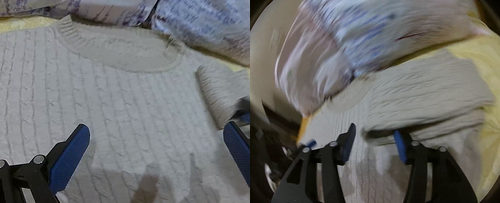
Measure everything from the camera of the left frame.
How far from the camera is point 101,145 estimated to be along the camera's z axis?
0.494ft

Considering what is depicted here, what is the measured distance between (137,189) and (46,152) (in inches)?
3.48

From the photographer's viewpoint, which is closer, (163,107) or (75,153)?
(75,153)

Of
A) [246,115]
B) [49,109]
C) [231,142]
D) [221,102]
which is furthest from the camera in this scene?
[221,102]

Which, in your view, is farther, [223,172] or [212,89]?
[212,89]

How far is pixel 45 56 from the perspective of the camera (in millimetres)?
176

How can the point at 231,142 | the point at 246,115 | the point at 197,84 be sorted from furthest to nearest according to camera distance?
the point at 197,84
the point at 246,115
the point at 231,142

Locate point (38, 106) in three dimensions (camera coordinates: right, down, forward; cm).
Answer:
(-8.7, 0.8, 14.6)

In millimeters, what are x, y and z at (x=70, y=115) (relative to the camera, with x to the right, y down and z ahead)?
(-54, 15, 155)

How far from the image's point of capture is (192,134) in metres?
0.191

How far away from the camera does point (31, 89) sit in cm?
15.0

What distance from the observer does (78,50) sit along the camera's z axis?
199mm

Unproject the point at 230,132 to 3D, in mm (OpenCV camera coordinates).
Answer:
(69, 24, 91)

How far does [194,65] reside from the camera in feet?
0.886

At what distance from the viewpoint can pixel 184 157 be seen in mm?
170

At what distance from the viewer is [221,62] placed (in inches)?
12.53

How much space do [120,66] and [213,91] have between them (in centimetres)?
15.0

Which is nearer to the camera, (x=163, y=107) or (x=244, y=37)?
(x=163, y=107)

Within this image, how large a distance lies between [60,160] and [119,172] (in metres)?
0.076

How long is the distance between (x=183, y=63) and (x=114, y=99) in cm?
15.2

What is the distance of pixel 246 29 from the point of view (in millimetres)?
258

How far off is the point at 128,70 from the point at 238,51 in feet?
0.989

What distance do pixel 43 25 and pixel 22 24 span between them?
0.122 feet
